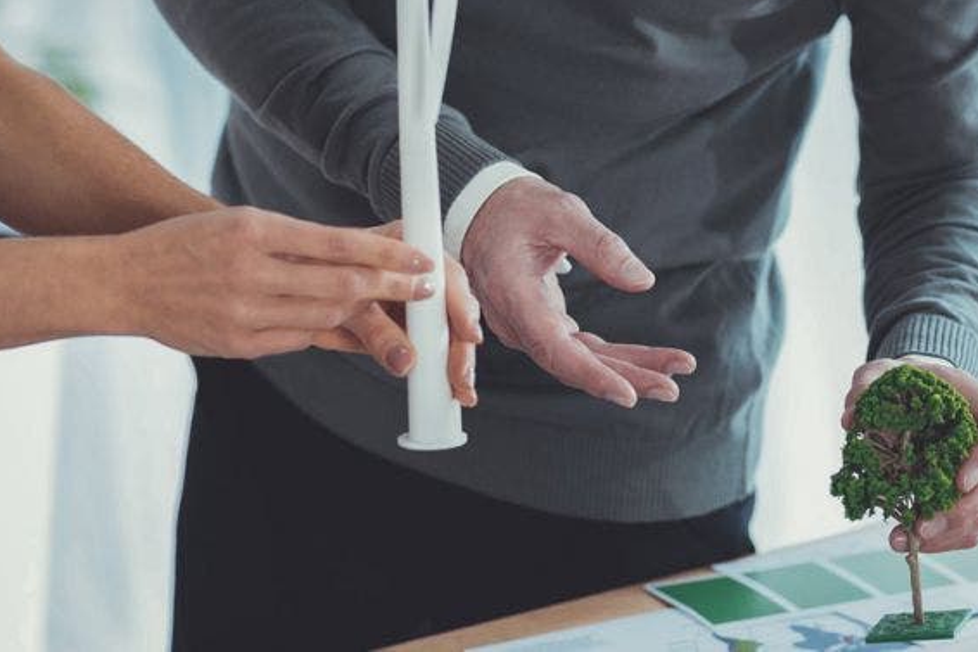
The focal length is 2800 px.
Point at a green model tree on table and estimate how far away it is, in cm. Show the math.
Location: (906, 473)
Edges: (906, 365), (906, 639)
Apparent size = 639 - 365 = 274 px
True size ≈ 15.0 cm
Depth = focal length × true size / apparent size = 2800 × 15.0 / 274 = 153.3 cm
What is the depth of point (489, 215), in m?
1.52
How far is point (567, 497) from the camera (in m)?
1.75
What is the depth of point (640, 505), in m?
1.77
